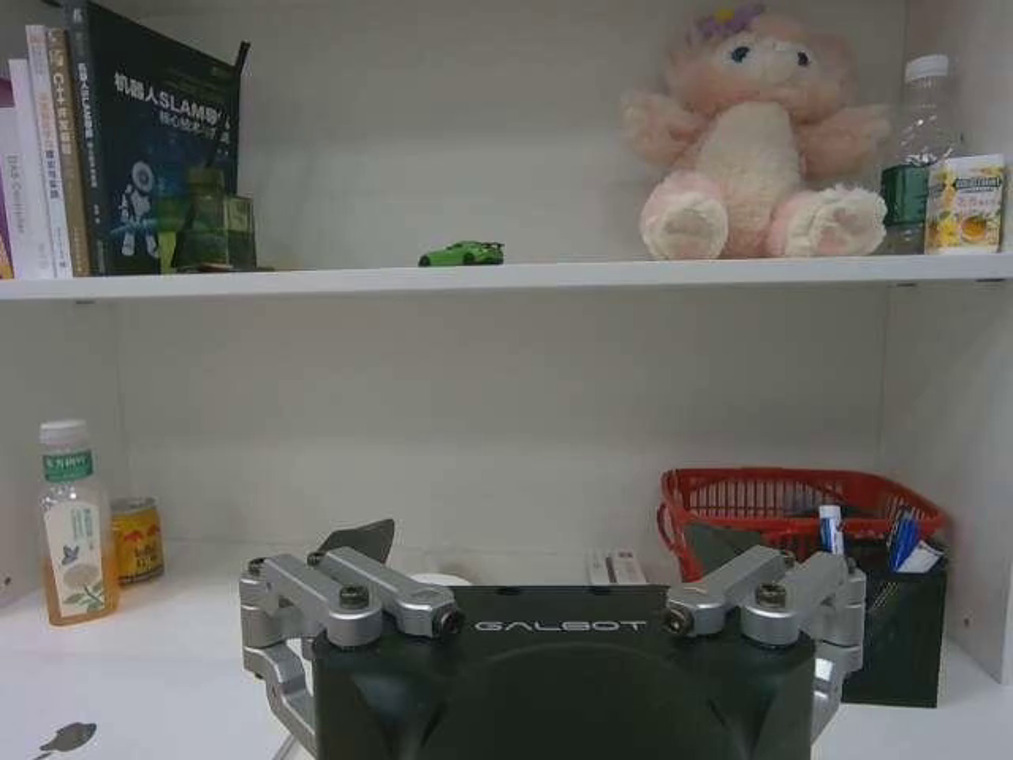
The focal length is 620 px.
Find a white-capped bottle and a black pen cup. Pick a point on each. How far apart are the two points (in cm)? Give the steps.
White-capped bottle: pixel (72, 523), depth ≈ 61.6 cm
Black pen cup: pixel (893, 608), depth ≈ 47.1 cm
Offset in the image plane ≈ 73.0 cm
Depth offset = 61.6 - 47.1 = 14.5 cm
Distance = √(offset in the image plane² + depth offset²) = √(73.0² + 14.5²) = 74.4 cm
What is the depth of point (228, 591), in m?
0.698
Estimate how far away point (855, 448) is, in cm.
72.1
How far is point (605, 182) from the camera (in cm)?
71.6
